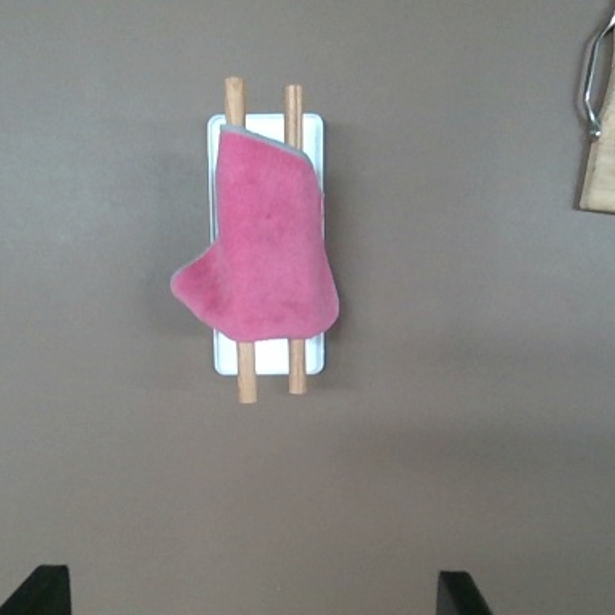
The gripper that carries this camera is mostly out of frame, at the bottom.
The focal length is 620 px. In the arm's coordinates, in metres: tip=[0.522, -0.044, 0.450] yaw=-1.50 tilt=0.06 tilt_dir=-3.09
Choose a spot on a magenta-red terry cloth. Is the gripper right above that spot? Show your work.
Magenta-red terry cloth: at (262, 285)
Spot straight below the gripper: (284, 369)
Error right in the picture ≈ -0.012 m
Error up in the picture ≈ 0.083 m
Picture right, in the arm's axes = (cos(yaw), sin(yaw)) = (cos(-1.50), sin(-1.50)) = (0.071, -0.997)
Picture up, in the arm's axes = (-sin(yaw), cos(yaw)) = (0.997, 0.071)
Move = error right · picture right + error up · picture up = -0.012 · (0.071, -0.997) + 0.083 · (0.997, 0.071) = (0.082, 0.018) m
Goal = tip + move = (0.522, -0.044) + (0.082, 0.018) = (0.604, -0.026) m
Length of the move = √(0.082² + 0.018²) = 0.084 m
Lined up (within 0.02 m)? 0.084 ≥ 0.02, so no
